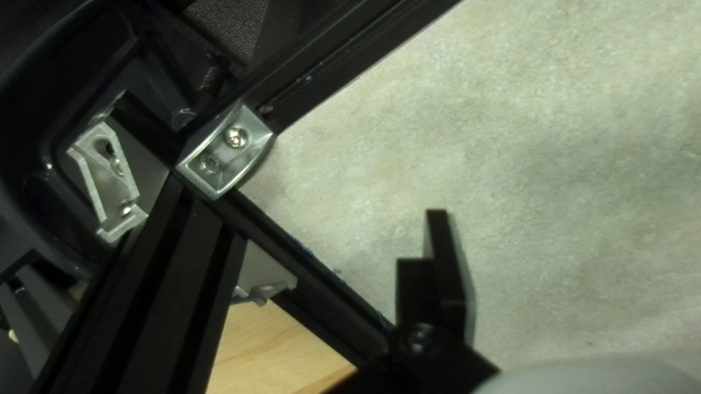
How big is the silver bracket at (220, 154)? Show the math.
True span ≈ 3.4 cm
Opposite edges: (191, 181), (259, 119)
Apparent span = sqrt((259 - 191)^2 + (181 - 119)^2) = 92 px
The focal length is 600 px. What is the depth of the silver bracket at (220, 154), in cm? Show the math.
Distance = focal length * true span / apparent span = 600 * 3.4 / 92 = 22.2 cm
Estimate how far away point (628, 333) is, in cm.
30.3
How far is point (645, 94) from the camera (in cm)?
22.2
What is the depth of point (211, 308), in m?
0.20
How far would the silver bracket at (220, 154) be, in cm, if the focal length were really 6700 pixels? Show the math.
Distance = focal length * true span / apparent span = 6700 * 3.4 / 92 = 247.6 cm
